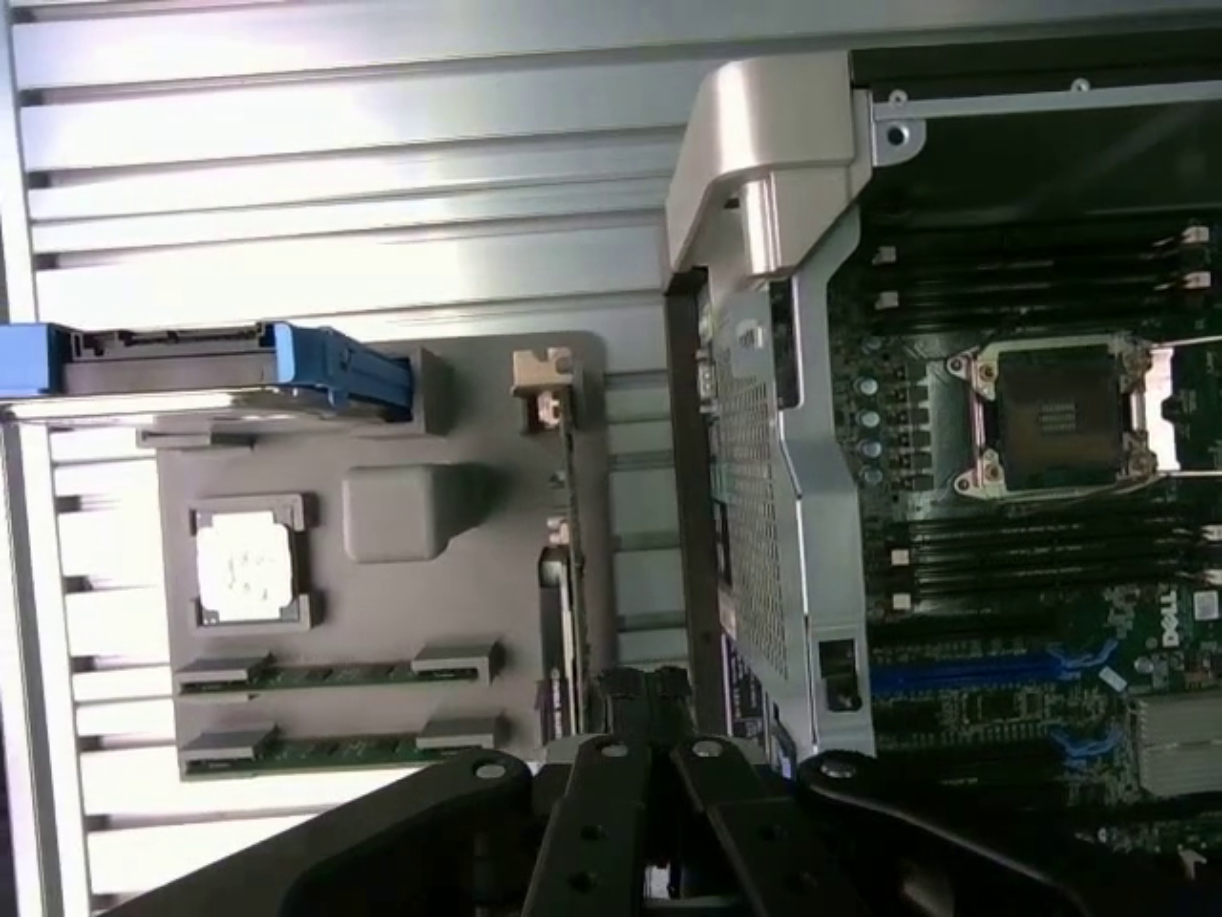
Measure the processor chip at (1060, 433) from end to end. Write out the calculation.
Actual span ~ 6.5 cm
Endpoints: (1056, 348), (1064, 485)
Span in the image = sqrt((1064 - 1056)**2 + (485 - 348)**2) = 137 px
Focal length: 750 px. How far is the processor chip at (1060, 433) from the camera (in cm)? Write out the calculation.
Depth = focal length * actual span / span in the image = 750 * 6.5 / 137 = 35.6 cm
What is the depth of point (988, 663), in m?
0.35
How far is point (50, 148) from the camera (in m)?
0.36
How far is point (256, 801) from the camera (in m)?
0.37
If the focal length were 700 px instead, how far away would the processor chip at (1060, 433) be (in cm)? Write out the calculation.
Depth = focal length * actual span / span in the image = 700 * 6.5 / 137 = 33.2 cm
